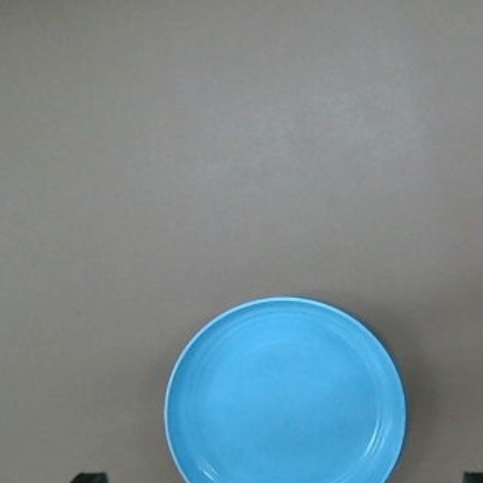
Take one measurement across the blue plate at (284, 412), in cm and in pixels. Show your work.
True span ~ 19.8 cm
Edge pixels: (165, 415), (405, 415)
Span in pixels = 405 - 165 = 240 px
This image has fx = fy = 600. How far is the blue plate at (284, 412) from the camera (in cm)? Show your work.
Distance from the camera = focal length * true span / span in pixels = 600 * 19.8 / 240 = 49.5 cm
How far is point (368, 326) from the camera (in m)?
0.510
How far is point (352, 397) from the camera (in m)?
0.507
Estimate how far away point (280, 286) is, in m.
0.507
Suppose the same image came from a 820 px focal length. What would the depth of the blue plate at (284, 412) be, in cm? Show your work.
Distance from the camera = focal length * true span / span in pixels = 820 * 19.8 / 240 = 67.7 cm
